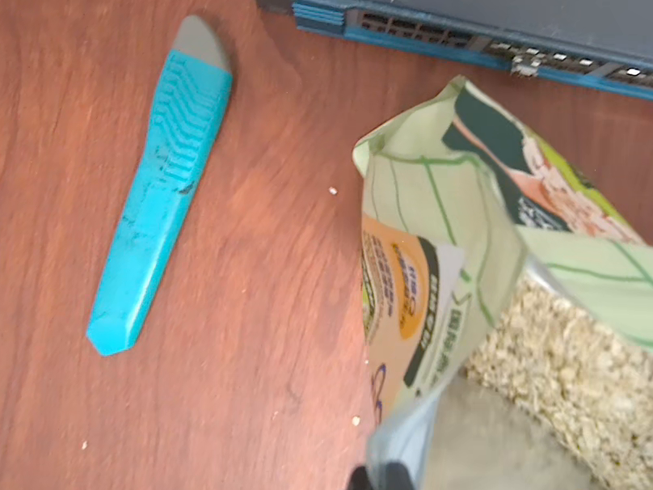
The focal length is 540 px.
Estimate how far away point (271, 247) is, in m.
0.281
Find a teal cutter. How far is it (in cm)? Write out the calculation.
Position in the image: (193, 82)
Endpoints: (134, 181), (191, 198)
Size in the image = sqrt((191 - 134)^2 + (198 - 181)^2) = 59 px
Physical size: about 2.8 cm
Depth = focal length * physical size / size in the image = 540 * 2.8 / 59 = 25.6 cm
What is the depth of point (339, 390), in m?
0.280
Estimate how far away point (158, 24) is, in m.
0.283
